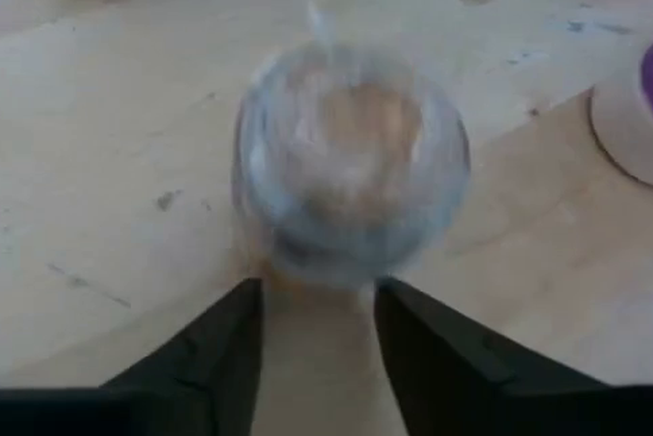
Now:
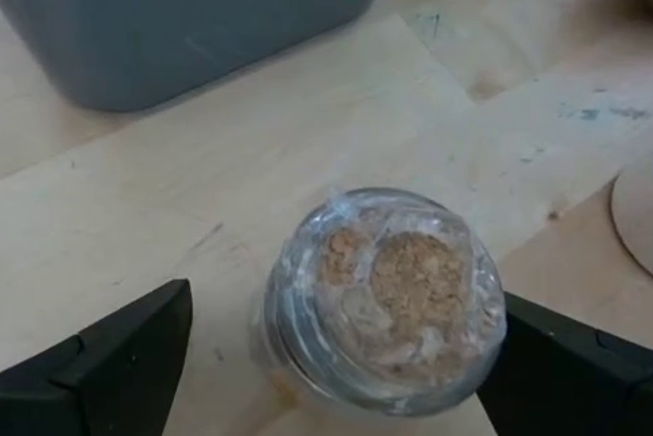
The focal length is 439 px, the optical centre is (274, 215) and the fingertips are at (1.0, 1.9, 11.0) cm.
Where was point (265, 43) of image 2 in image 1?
out of view
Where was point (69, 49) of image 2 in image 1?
out of view
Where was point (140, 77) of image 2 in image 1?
out of view
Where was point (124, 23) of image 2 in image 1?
out of view
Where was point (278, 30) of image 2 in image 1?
out of view
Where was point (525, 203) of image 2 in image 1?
[507, 98]
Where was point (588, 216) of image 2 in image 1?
[568, 117]
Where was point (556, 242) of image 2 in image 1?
[535, 135]
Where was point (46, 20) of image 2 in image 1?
out of view
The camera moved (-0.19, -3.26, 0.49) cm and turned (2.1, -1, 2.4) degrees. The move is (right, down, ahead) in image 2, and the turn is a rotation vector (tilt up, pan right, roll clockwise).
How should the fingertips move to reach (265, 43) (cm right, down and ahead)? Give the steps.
Match in image 1: out of view, so can't triangulate
Depth: about 13.8 cm
Right of the camera = (x - centre x) * depth / focal length = (265 - 274) * 13.8 / 439 = -0.3 cm
Down from the camera = (y - centre y) * depth / focal length = (43 - 215) * 13.8 / 439 = -5.4 cm
From the fingertips = (right, down, depth) - fingertips = (-0.3, -5.4, 13.8) - (1.0, 1.9, 11.0) = (-1.3, -7.3, 2.8) cm
If I closed now, would that point be between the fingertips? no
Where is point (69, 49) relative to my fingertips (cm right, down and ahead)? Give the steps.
Match in image 1: out of view, so can't triangulate
Depth: about 10.1 cm
Right of the camera = (x - centre x) * depth / focal length = (69 - 274) * 10.1 / 439 = -4.7 cm
Down from the camera = (y - centre y) * depth / focal length = (49 - 215) * 10.1 / 439 = -3.8 cm
From the fingertips = (right, down, depth) - fingertips = (-4.7, -3.8, 10.1) - (1.0, 1.9, 11.0) = (-5.7, -5.7, -0.9) cm
If I closed now, would that point be between the fingertips? no
